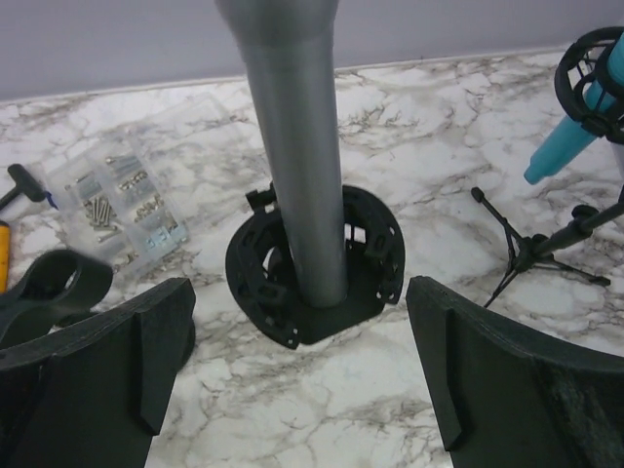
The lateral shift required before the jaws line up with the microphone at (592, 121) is 207 mm to the right.
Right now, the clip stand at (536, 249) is 369 mm from the gripper tips.
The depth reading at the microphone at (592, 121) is 272 mm.
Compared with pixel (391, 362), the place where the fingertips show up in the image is higher.
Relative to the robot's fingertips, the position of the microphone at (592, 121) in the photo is higher.
